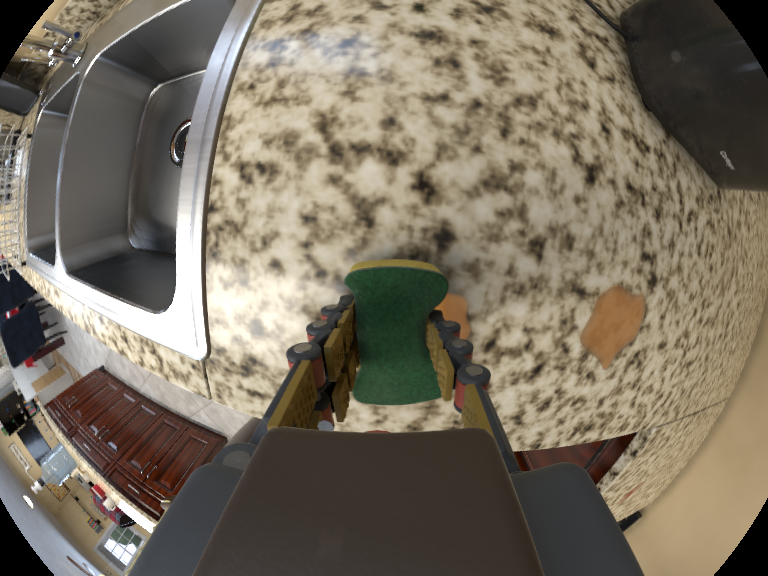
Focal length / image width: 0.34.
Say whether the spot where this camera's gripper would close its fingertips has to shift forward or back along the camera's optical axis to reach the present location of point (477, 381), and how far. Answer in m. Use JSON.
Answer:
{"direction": "back", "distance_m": 0.070}

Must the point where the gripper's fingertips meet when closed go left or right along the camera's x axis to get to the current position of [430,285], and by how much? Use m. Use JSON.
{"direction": "right", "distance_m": 0.022}

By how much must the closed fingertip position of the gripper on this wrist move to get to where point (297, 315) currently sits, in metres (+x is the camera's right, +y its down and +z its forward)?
(-0.071, -0.009, 0.027)

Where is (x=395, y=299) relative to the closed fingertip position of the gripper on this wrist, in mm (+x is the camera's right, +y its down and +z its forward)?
(1, -23, -14)

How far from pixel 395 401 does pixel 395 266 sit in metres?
0.093

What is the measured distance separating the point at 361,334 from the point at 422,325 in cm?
3.8

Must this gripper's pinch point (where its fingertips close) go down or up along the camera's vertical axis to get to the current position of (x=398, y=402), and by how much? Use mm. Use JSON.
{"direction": "down", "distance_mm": 50}

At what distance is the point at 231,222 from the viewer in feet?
0.579

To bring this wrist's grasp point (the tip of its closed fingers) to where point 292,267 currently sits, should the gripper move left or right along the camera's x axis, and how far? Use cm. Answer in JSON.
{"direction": "left", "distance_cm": 7.2}

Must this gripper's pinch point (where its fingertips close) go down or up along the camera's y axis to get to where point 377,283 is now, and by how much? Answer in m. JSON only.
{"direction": "up", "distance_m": 0.033}

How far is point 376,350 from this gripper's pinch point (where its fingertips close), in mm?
14

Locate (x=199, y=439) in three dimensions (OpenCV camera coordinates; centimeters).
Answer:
(-129.3, 106.2, 131.4)

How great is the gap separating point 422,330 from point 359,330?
0.039 m

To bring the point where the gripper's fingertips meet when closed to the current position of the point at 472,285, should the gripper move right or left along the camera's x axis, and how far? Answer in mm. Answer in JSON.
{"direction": "right", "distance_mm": 58}

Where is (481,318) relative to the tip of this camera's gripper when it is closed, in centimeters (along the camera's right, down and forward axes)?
(6.8, -0.7, 2.1)

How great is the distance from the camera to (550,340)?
190 mm

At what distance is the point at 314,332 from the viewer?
0.121m

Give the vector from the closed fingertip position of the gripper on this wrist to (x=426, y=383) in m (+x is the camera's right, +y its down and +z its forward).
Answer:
(0.023, 0.034, 0.001)

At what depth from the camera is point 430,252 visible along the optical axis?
0.580 feet

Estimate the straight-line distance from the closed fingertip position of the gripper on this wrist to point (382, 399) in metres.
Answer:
0.048
